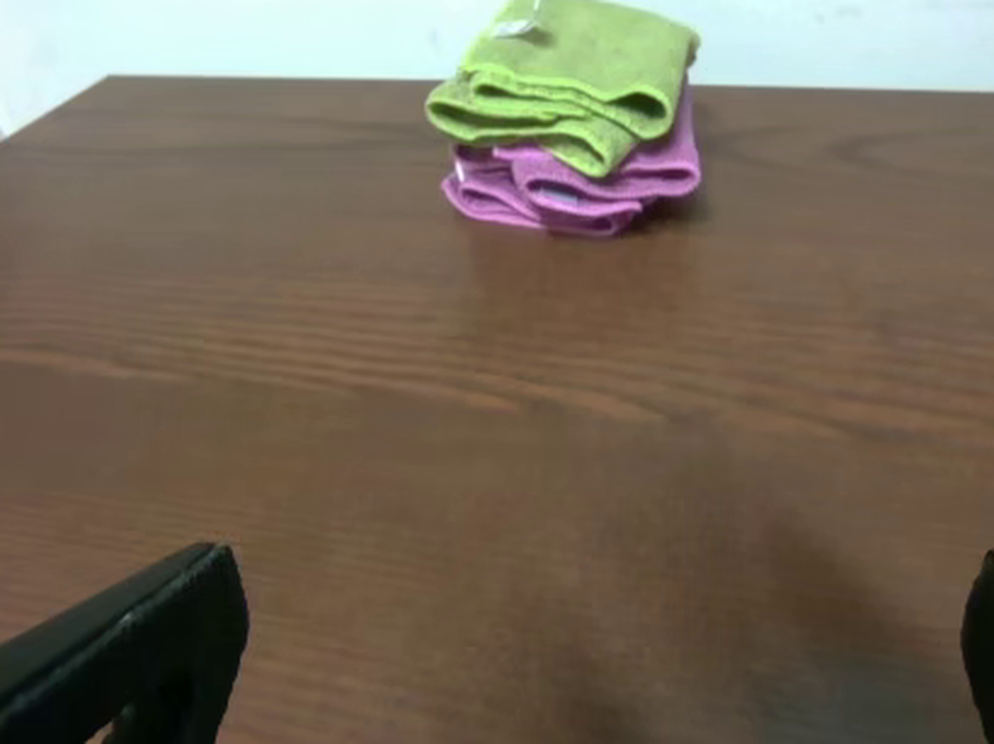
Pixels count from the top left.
Q: Does the lime-green cloth near (568, 88) lie on the left-hand or right-hand side of the gripper?
A: left
Q: In the left-right direction, how far is the purple cloth near (512, 187) from the fingers, in cm?
A: left: 4.7
Q: Is the lime-green cloth near (568, 88) still farther away than 20 centimetres along the line the tool tip is pointing? Write 1 for yes and 0 for no.
A: 1
Q: Work out how far the purple cloth near (512, 187) is from the camera's viewpoint. Use cm.
A: 42.9
